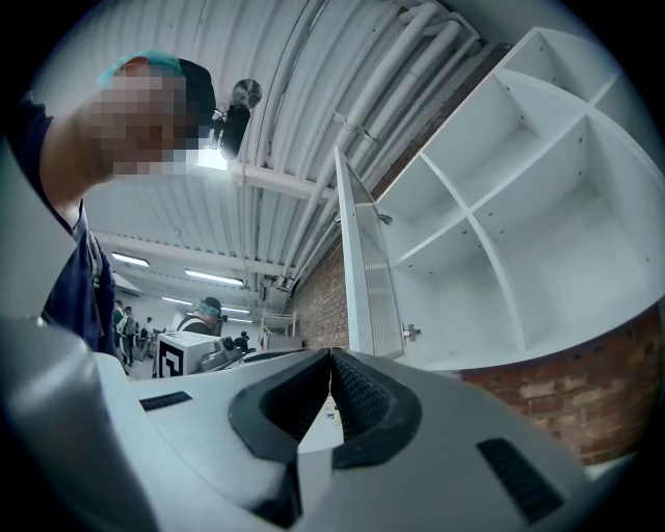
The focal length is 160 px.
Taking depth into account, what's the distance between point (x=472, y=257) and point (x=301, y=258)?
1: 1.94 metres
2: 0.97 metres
1

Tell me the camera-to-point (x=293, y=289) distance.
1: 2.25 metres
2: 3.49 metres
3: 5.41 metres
2

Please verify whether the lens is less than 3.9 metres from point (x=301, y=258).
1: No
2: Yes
2

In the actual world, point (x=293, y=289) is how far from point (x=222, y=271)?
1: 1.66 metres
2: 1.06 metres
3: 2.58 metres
1

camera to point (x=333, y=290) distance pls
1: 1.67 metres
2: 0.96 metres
1

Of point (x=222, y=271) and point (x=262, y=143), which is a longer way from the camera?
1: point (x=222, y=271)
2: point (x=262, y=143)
1

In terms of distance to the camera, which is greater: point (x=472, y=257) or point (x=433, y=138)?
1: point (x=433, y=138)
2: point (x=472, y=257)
2

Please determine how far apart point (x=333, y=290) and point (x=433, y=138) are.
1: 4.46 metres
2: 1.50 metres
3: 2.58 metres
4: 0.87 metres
2

